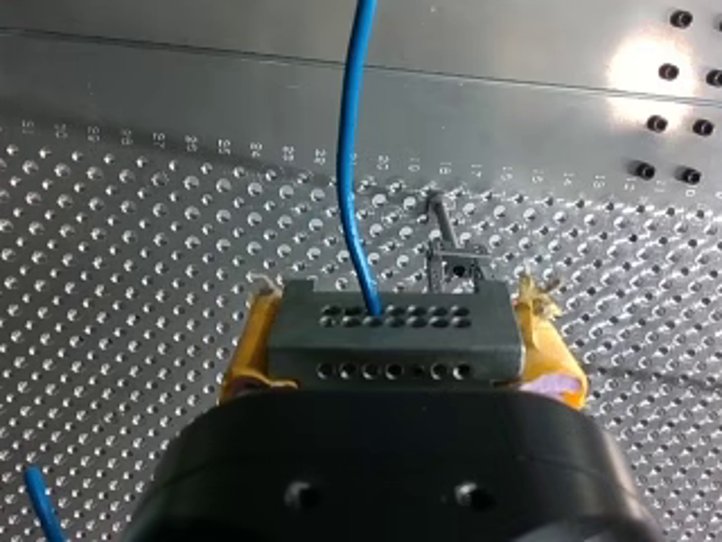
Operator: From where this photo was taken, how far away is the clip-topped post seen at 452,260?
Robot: 334 millimetres
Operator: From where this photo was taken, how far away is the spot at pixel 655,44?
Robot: 397 millimetres
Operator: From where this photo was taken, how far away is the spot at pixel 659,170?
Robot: 424 millimetres
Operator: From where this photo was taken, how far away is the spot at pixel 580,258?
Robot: 448 millimetres
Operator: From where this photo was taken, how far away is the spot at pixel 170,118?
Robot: 423 millimetres
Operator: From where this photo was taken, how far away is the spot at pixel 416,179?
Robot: 431 millimetres
